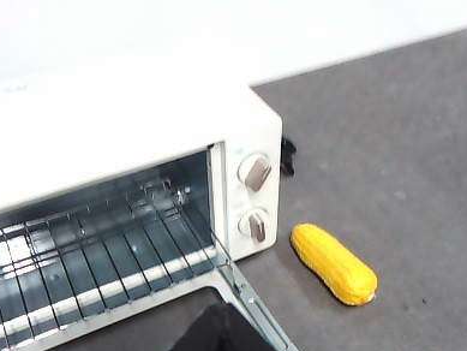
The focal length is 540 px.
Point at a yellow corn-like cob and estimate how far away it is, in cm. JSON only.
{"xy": [340, 269], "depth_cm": 60.0}
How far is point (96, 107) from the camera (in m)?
0.552
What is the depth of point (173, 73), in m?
0.595
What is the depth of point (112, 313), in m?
0.573
